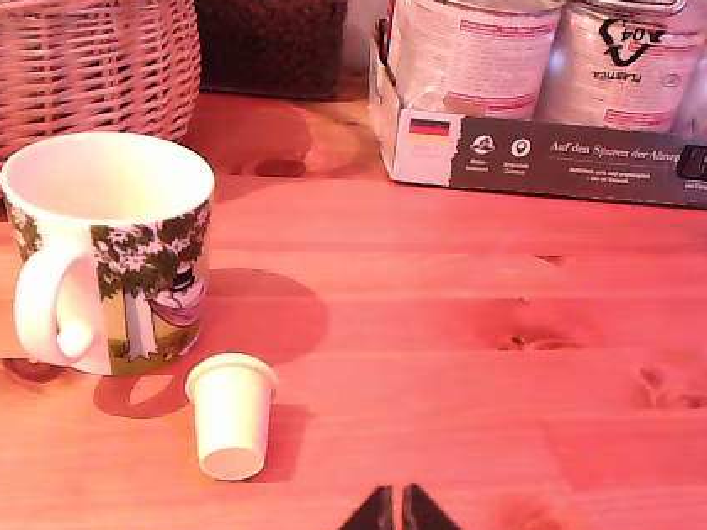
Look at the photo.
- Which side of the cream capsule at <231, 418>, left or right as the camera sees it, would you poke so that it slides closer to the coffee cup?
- right
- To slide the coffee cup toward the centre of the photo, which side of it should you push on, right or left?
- left
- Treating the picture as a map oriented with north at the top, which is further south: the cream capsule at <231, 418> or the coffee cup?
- the cream capsule
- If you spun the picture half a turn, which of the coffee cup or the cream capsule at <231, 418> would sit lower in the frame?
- the coffee cup
